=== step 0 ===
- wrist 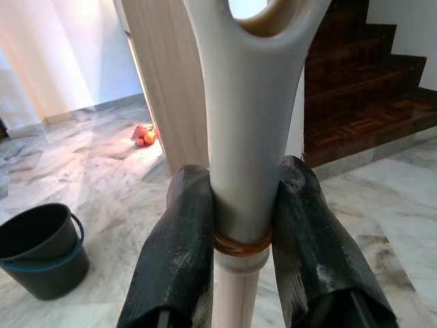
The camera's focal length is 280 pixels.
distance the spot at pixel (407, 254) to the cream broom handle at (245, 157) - 111.9 centimeters
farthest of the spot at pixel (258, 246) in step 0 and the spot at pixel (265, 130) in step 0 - the spot at pixel (258, 246) in step 0
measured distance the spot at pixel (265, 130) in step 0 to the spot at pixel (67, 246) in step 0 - 110.1 centimeters
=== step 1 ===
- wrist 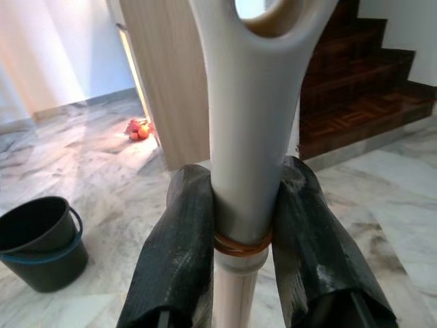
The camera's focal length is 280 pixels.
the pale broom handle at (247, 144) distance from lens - 6.7 centimeters
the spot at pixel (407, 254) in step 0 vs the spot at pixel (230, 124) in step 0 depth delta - 88.0 centimeters
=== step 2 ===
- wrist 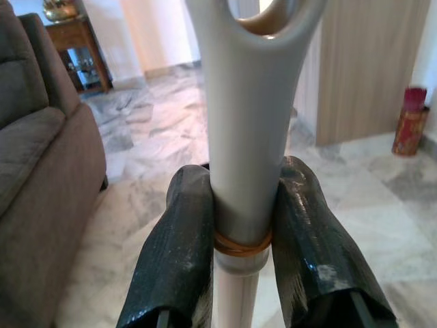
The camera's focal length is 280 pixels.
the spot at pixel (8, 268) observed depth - 77.4 centimeters
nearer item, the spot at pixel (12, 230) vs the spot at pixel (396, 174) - the spot at pixel (12, 230)
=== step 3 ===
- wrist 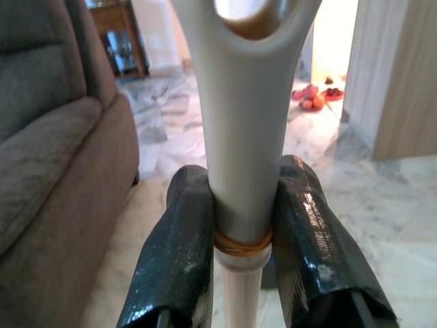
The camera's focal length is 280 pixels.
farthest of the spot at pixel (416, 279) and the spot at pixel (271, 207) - the spot at pixel (416, 279)
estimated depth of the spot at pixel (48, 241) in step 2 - 84.0 centimeters
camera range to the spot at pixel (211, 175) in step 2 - 8.0 centimeters
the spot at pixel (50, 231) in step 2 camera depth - 84.9 centimeters
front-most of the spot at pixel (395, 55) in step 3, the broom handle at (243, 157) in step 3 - the broom handle at (243, 157) in step 3
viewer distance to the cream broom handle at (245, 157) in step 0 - 7.1 centimeters
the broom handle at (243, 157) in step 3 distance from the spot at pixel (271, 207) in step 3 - 2.3 centimeters
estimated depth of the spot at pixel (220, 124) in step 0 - 6.8 centimeters
